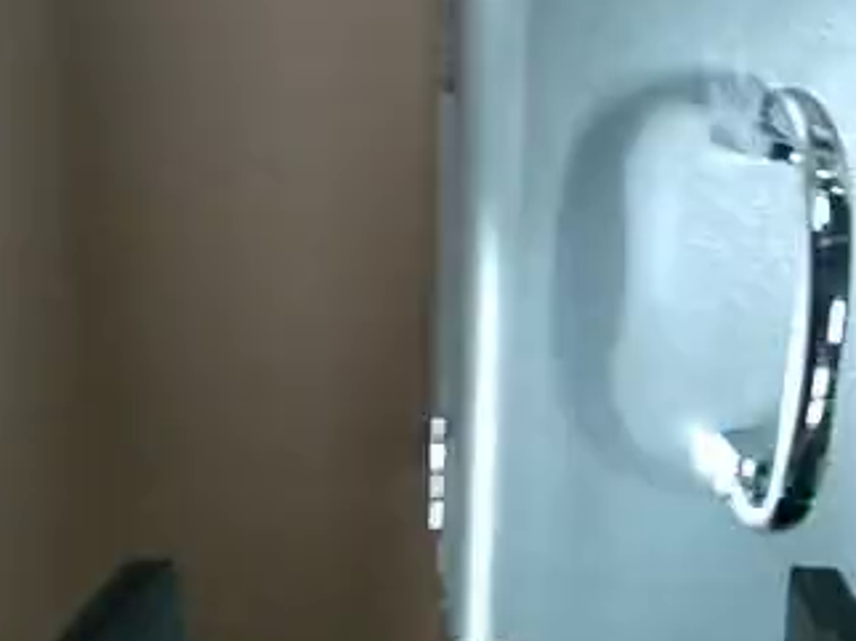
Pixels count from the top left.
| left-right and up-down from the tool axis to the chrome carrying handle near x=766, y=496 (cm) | right 6.0, then down 2.1 |
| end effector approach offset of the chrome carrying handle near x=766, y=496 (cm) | 9.1 |
